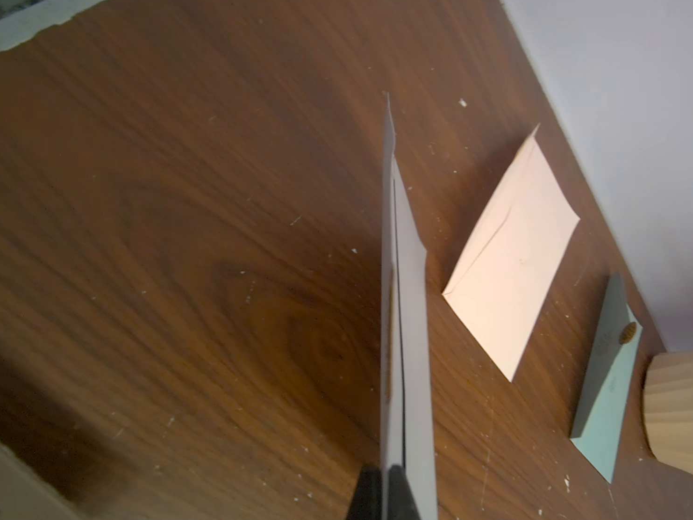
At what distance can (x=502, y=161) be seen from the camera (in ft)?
1.02

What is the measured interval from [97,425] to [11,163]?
0.344 ft

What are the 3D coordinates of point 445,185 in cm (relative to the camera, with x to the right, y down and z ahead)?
(8.5, -5.7, 26.5)

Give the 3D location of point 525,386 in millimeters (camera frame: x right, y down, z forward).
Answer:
(174, 114, 280)

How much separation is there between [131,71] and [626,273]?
0.58 meters

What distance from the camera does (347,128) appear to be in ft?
0.74

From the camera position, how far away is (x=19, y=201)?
0.14 metres

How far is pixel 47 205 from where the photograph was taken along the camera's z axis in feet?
0.48

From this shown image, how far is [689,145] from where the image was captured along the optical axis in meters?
0.32

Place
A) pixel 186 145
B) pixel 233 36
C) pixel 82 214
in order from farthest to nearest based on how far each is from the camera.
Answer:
pixel 233 36
pixel 186 145
pixel 82 214

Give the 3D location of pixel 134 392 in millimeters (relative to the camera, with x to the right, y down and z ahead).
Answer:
(-94, 56, 147)

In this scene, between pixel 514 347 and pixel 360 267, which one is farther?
pixel 514 347

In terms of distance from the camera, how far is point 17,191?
14.3 centimetres

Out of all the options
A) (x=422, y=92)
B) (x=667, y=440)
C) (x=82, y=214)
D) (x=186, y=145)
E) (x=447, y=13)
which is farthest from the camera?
(x=667, y=440)

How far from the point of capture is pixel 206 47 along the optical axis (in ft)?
0.62

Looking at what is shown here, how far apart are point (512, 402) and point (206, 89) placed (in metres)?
0.32

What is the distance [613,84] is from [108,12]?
17.23 inches

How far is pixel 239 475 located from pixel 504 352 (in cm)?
23.0

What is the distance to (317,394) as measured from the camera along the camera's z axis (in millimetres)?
185

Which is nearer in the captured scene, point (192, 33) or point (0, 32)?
point (0, 32)

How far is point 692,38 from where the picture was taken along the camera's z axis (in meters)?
0.28

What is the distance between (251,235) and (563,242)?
0.35 m
